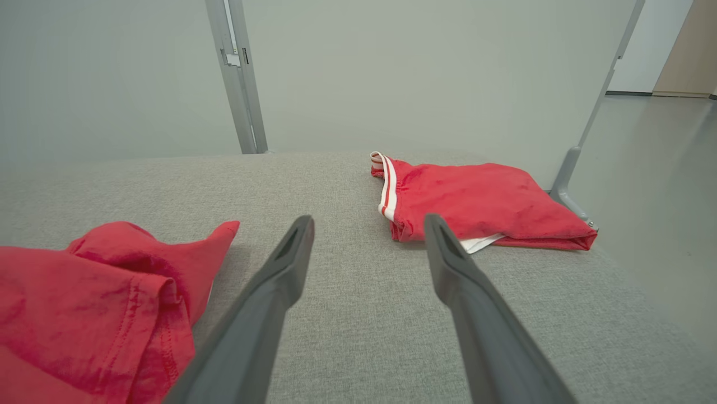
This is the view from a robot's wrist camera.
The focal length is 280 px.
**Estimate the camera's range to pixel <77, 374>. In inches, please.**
5.5 in

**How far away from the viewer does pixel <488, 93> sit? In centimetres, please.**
68.6 cm

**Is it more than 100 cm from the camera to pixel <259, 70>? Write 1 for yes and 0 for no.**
0

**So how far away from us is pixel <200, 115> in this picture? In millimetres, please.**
641 mm

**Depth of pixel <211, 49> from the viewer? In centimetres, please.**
56.5 cm

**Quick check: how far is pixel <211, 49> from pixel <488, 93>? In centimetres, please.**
64.4 cm

